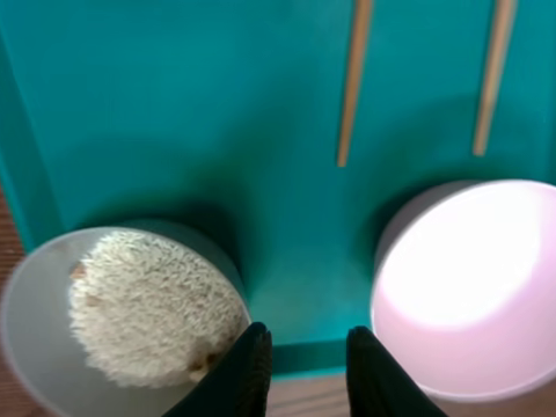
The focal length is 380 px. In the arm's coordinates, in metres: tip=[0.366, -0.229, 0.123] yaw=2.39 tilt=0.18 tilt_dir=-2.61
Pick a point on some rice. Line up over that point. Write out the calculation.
Rice: at (155, 305)
Spot straight below the gripper: (297, 209)
Offset right in the image ≈ -0.082 m
Offset up in the image ≈ -0.055 m
Image right, in the arm's axes = (cos(yaw), sin(yaw)) = (cos(2.39), sin(2.39)) = (-0.731, 0.683)
Image up, in the arm's axes = (-sin(yaw), cos(yaw)) = (-0.683, -0.731)
Move = offset right × image right + offset up × image up = -0.082 × (-0.731, 0.683) + (-0.055) × (-0.683, -0.731) = (0.098, -0.016) m
Target = tip + move = (0.366, -0.229) + (0.098, -0.016) = (0.464, -0.245) m
Distance to move = √(0.098² + (-0.016)²) = 0.099 m
Lined up already (within 0.02 m)? 0.099 ≥ 0.02, so no
